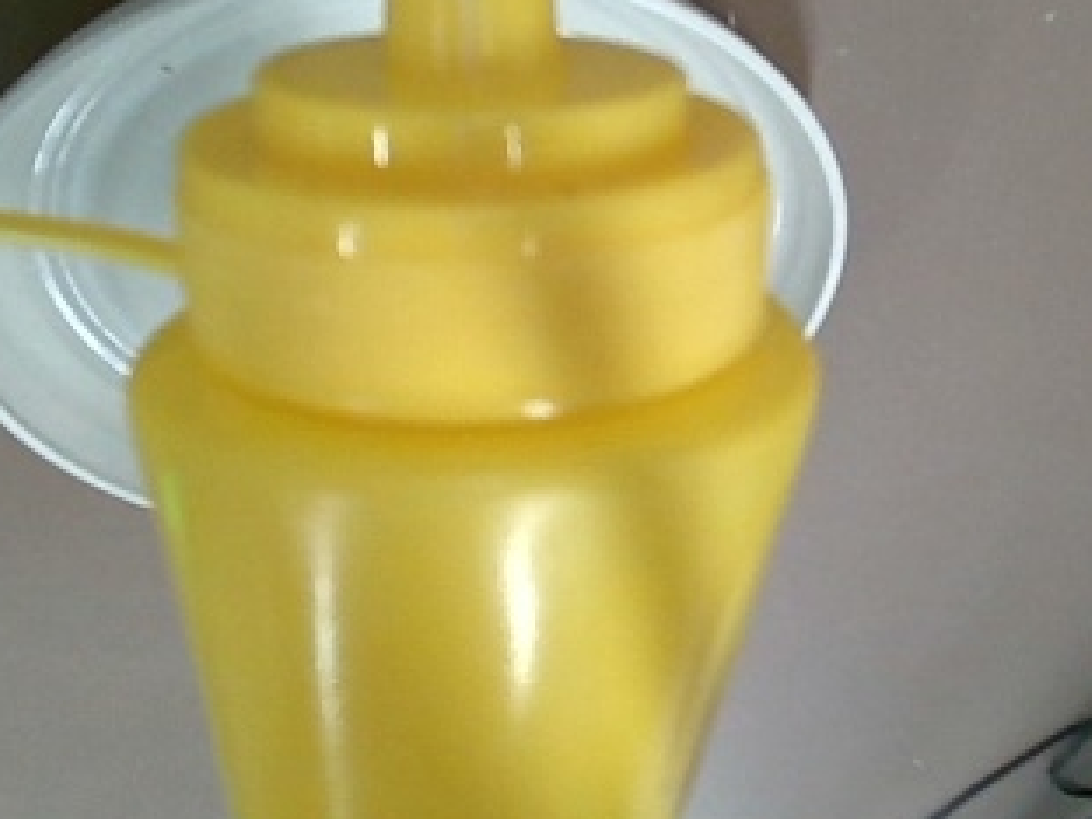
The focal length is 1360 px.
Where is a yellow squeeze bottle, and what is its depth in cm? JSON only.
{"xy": [474, 411], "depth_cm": 7.3}
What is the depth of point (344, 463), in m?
0.070
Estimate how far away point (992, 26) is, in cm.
29.9
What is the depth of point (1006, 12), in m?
0.295
